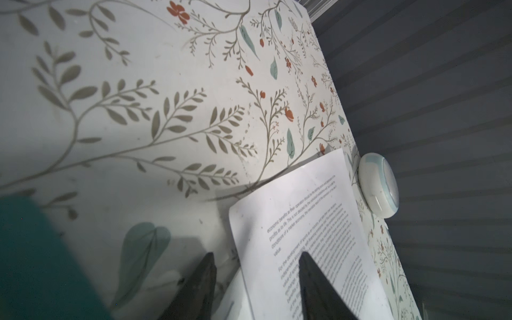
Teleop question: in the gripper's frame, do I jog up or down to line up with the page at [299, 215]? Down.
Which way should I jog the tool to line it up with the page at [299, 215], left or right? Right.
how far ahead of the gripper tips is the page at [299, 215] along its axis 2.6 in.
